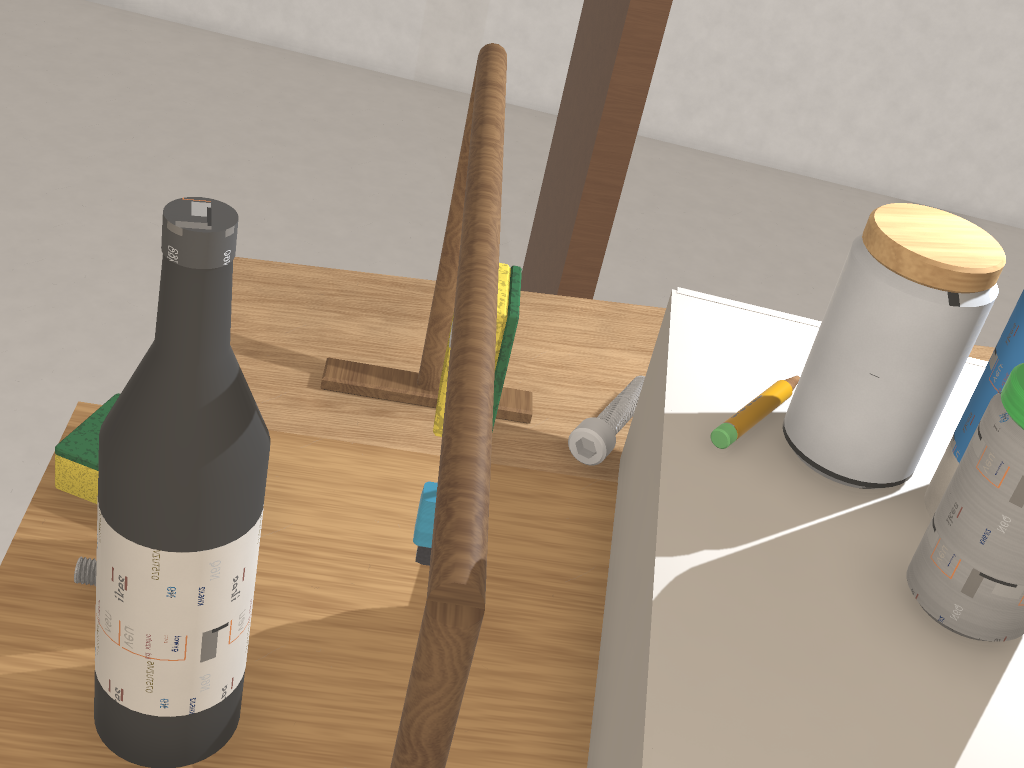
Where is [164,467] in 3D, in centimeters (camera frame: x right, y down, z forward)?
(-15.0, 3.6, 54.9)

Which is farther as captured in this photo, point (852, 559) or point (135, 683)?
point (852, 559)

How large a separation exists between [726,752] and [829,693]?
7.0 cm

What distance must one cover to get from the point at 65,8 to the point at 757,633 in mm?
3638

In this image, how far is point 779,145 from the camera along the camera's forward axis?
12.272 ft

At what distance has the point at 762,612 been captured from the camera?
620mm

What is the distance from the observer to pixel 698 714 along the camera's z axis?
557 millimetres

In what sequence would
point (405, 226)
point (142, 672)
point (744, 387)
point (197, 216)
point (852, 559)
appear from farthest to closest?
point (405, 226), point (744, 387), point (852, 559), point (142, 672), point (197, 216)

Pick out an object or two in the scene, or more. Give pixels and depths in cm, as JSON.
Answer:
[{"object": "bolt", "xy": [606, 427], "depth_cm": 93.5}, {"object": "marker", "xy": [753, 412], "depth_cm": 74.5}]

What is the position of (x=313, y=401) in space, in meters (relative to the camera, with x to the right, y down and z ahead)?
(-0.146, 0.013, 0.942)

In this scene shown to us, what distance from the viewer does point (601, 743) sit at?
67.2cm

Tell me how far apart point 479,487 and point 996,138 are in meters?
3.560

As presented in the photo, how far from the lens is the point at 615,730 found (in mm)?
632

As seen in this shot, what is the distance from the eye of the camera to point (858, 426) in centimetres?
69.5

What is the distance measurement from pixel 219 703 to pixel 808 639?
0.295m

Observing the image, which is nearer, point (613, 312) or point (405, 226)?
point (613, 312)

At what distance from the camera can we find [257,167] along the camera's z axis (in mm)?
3131

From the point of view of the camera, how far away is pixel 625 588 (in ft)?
2.398
